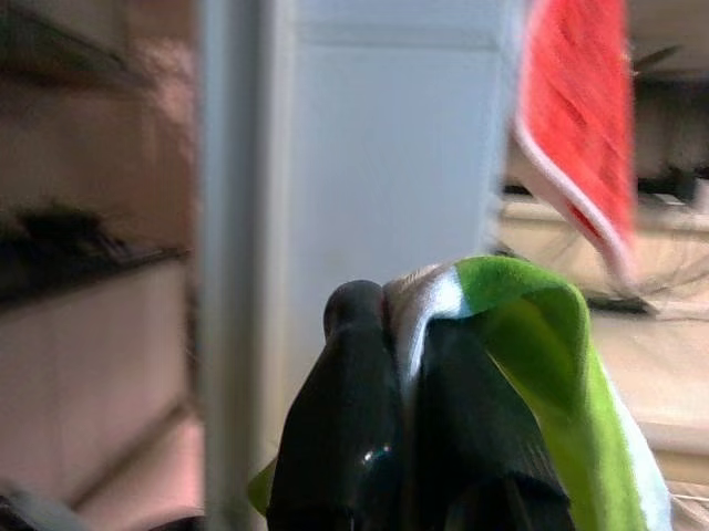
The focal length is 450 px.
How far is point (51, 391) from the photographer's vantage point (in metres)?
0.866

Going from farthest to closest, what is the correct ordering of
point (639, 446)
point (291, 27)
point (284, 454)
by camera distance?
point (291, 27), point (639, 446), point (284, 454)

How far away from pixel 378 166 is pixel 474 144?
0.060 metres

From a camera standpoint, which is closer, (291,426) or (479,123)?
(291,426)

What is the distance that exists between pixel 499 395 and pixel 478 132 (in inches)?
9.46

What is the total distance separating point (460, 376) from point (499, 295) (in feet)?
0.072

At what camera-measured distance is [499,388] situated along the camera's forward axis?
0.064 metres

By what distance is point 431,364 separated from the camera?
6.8 cm

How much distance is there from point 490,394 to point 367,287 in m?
0.037

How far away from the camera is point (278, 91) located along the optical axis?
0.263 metres

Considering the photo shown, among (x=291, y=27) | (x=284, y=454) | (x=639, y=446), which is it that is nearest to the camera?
(x=284, y=454)

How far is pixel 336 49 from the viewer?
26.6 centimetres

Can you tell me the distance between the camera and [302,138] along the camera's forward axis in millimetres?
276

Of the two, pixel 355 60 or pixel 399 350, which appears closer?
pixel 399 350

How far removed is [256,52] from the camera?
0.848ft

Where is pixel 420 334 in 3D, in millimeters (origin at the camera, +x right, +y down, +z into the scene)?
(10, 11, 72)

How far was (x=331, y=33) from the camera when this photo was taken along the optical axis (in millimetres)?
264

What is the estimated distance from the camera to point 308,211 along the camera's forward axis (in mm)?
288

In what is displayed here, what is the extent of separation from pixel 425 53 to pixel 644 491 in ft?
0.806

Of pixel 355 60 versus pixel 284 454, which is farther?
pixel 355 60

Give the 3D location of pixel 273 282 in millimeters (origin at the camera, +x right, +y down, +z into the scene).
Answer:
(-55, 12, 292)

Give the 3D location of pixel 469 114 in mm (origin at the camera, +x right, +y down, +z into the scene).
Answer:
(67, -91, 273)

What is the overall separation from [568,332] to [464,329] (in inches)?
0.77
